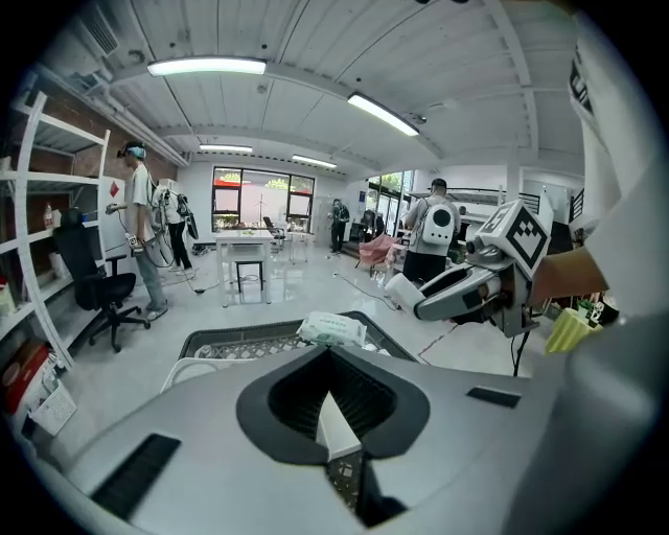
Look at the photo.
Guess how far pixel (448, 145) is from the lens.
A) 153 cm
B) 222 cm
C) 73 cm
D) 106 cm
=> B
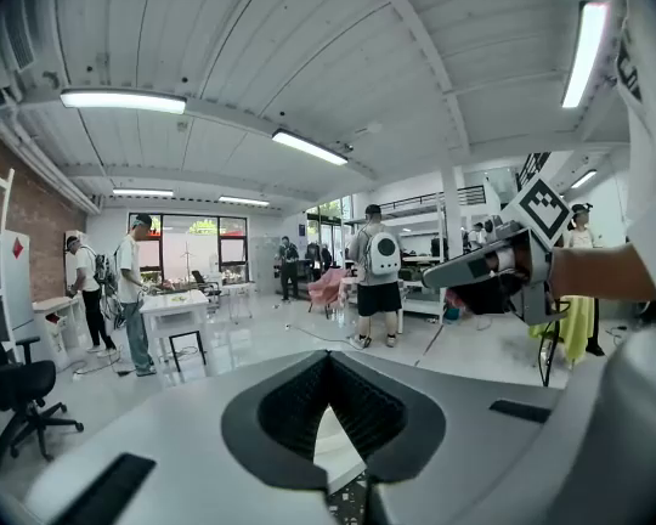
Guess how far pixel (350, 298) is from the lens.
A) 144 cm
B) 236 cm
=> B
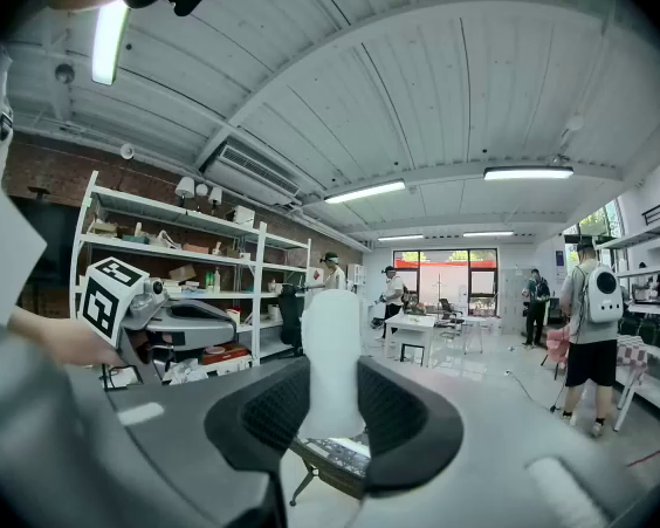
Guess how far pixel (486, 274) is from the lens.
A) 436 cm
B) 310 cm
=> A
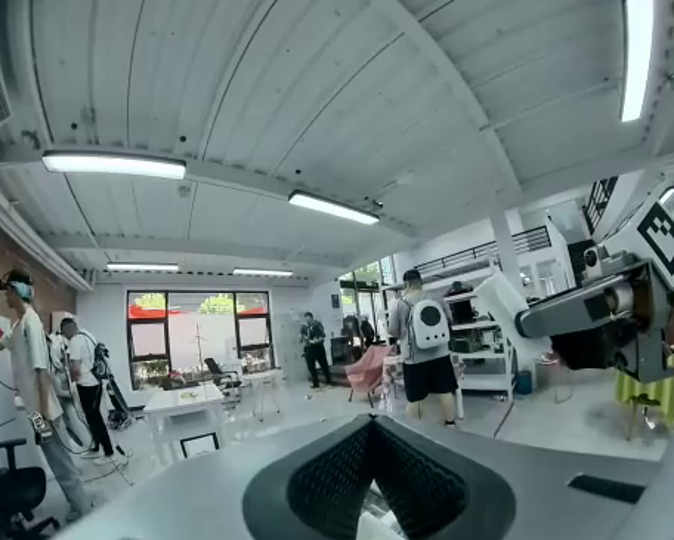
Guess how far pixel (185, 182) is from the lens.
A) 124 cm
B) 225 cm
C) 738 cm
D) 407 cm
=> B
